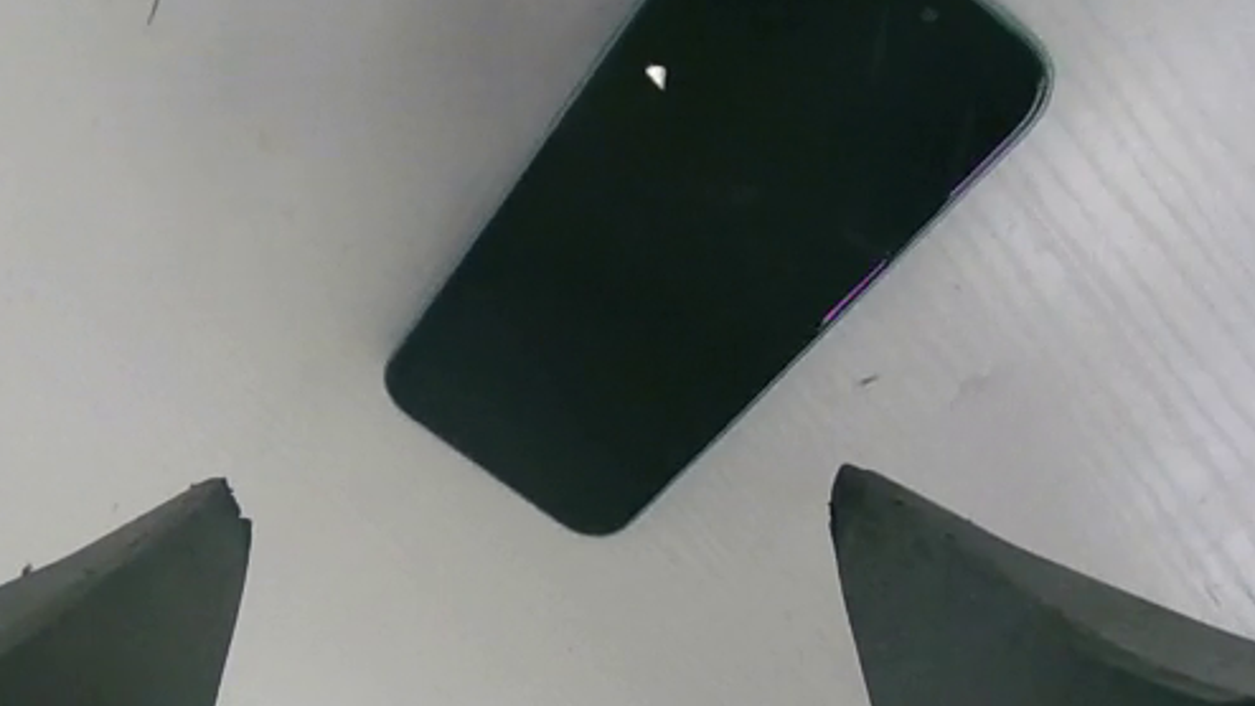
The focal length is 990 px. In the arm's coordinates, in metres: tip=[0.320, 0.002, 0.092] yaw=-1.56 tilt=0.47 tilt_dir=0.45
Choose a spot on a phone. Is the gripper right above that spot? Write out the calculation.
Phone: at (806, 87)
Going straight down, the gripper lands at: (614, 304)
Gap right in the picture ≈ 0.036 m
Gap up in the picture ≈ 0.048 m
Picture right, in the arm's axes = (cos(yaw), sin(yaw)) = (cos(-1.56), sin(-1.56)) = (0.011, -1.000)
Picture up, in the arm's axes = (-sin(yaw), cos(yaw)) = (1.000, 0.011)
Move = gap right × picture right + gap up × picture up = 0.036 × (0.011, -1.000) + 0.048 × (1.000, 0.011) = (0.048, -0.035) m
Goal = tip + move = (0.320, 0.002) + (0.048, -0.035) = (0.368, -0.033) m
Distance to move = √(0.048² + (-0.035)²) = 0.059 m
Lined up (within 0.02 m)? 0.059 ≥ 0.02, so no
